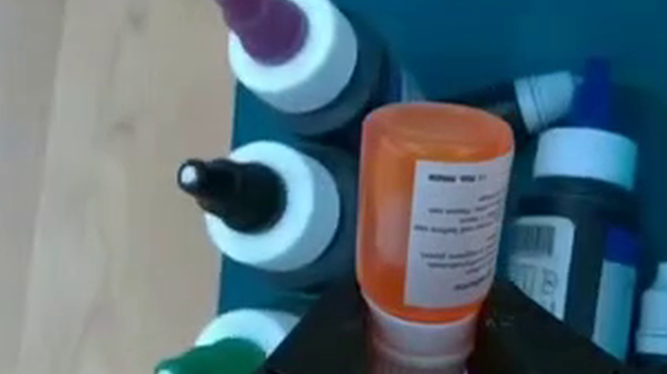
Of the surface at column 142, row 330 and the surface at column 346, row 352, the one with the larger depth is the surface at column 142, row 330.
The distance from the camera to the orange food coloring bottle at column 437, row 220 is eighty-nine millimetres.
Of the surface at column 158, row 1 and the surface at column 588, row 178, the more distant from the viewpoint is the surface at column 158, row 1.
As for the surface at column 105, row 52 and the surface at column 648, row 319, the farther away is the surface at column 105, row 52.
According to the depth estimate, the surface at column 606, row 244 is one hundred eighty-six millimetres from the camera.
